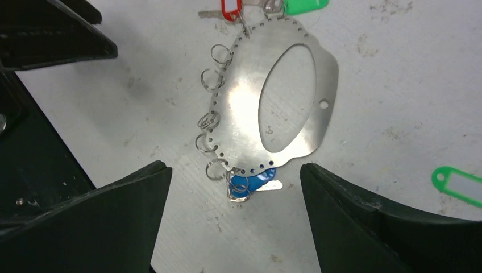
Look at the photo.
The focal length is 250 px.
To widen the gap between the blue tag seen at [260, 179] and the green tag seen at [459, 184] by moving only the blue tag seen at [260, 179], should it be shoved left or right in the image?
Left.
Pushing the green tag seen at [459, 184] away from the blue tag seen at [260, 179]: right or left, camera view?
Right.
